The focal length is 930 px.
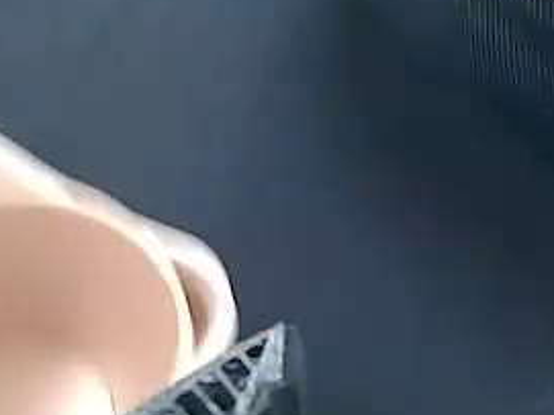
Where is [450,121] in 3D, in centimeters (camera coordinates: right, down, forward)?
(8.6, -4.3, 45.3)

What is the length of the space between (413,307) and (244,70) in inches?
5.35

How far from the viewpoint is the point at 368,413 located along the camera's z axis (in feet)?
1.25

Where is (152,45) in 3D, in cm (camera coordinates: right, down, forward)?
(-5.7, -7.4, 43.1)

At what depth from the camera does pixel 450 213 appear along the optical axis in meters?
0.43

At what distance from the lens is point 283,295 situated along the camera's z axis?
1.294 ft

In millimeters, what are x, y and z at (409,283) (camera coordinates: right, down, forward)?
(59, 34, 410)

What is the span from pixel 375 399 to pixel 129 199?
13.2cm

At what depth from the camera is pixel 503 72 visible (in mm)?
476

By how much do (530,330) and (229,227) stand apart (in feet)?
0.47

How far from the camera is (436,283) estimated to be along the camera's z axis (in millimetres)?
413

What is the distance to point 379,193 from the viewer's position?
426mm

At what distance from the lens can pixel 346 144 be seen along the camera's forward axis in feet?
1.42

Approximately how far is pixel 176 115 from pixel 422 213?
0.12 m

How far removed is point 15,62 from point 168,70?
0.07 m

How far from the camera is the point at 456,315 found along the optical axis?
1.341 ft

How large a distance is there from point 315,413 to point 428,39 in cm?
21.1

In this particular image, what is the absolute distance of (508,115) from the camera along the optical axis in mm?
491
